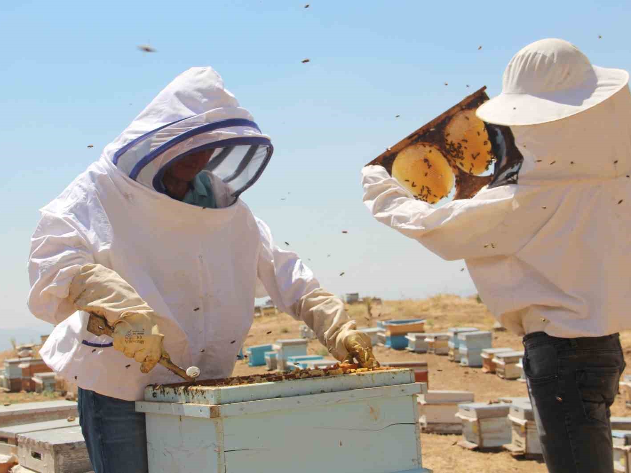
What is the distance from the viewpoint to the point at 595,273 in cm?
337

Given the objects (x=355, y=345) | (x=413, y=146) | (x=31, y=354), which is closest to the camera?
(x=355, y=345)

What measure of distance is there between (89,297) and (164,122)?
822mm

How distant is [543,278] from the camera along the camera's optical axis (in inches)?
136

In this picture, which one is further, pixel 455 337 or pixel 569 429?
pixel 455 337

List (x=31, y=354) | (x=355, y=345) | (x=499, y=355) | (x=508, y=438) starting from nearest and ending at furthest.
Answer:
1. (x=355, y=345)
2. (x=508, y=438)
3. (x=499, y=355)
4. (x=31, y=354)

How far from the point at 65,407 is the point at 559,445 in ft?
11.2

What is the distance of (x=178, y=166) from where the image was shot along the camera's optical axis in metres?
3.25

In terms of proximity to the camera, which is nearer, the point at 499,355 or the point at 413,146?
the point at 413,146

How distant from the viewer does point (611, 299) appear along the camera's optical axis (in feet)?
10.9

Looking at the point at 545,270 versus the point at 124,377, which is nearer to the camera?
the point at 124,377

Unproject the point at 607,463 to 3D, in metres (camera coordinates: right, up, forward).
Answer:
(1.27, -0.99, 3.26)

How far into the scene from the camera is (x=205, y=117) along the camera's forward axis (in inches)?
122

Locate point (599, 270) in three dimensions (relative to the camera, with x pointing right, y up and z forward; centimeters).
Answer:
(127, -15, 336)

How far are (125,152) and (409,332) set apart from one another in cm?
1235

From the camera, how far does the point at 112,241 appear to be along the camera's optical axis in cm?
292

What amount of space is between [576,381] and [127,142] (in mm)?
2191

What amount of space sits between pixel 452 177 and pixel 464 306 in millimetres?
19151

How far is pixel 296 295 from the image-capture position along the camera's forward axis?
3.57m

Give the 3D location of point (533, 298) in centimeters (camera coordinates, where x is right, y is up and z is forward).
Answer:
(99, -28, 340)

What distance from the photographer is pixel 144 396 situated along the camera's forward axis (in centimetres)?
288

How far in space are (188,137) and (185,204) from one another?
0.89ft

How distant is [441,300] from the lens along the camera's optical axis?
24.6 m
